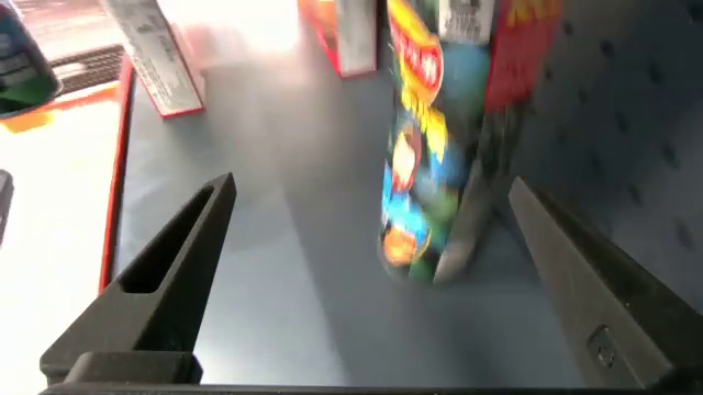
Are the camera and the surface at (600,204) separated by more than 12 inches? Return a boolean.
false
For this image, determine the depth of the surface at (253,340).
about 9.4 inches
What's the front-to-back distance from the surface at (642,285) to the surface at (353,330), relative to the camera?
about 6.5 inches
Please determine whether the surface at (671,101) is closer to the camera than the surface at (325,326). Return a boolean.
true
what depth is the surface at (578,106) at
about 7.7 inches
